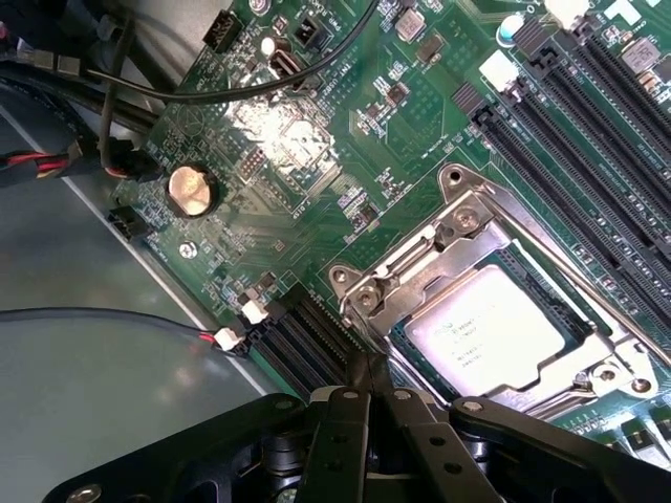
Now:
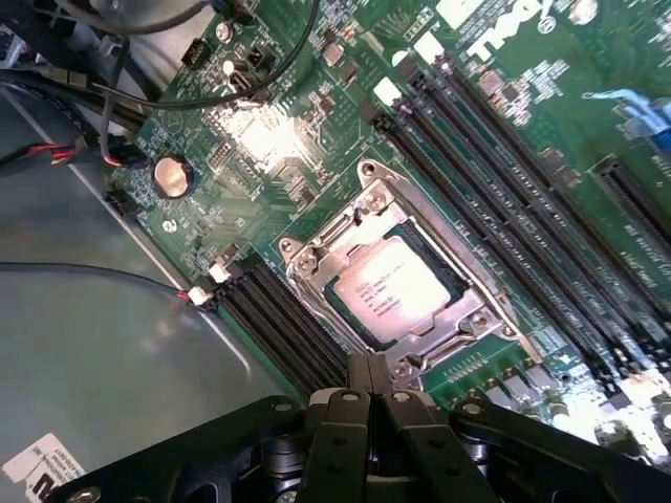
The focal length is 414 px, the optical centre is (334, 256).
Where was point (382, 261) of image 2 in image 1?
[471, 297]
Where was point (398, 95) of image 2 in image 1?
[515, 76]
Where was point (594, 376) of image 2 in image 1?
out of view
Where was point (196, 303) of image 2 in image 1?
[225, 348]
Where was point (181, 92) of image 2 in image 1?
[203, 83]
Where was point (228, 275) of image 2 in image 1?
[266, 314]
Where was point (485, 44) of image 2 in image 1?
[633, 2]
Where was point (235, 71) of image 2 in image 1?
[277, 51]
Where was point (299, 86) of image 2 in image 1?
[360, 69]
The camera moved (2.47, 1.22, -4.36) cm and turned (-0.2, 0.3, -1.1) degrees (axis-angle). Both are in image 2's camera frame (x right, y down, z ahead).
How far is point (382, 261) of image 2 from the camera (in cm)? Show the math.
In image 1: (471, 297)
Lens distortion: small
With the camera's turn undone = (471, 297) rotated by (0.2, -0.3, 1.1) degrees = (468, 298)
Disparity in x = 468 - 382 = 86 px
Pixels from centre = 468 - 334 = 134 px
Depth = (focal length * move right - pixels from centre * move ahead) / disparity = (414 * 2.47 - 134 * (-4.36)) / 86 = (1022.58 - (-584.24)) / 86 = 1606.82 / 86 = 18.7 cm
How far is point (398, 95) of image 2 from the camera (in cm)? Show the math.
In image 1: (515, 76)
Lens distortion: small
With the camera's turn undone = (515, 76) rotated by (0.2, -0.3, 1.1) degrees = (516, 78)
Disparity in x = 516 - 398 = 118 px
Pixels from centre = 516 - 334 = 182 px
Depth = (focal length * move right - pixels from centre * move ahead) / disparity = (414 * 2.47 - 182 * (-4.36)) / 118 = (1022.58 - (-793.52)) / 118 = 1816.1 / 118 = 15.4 cm
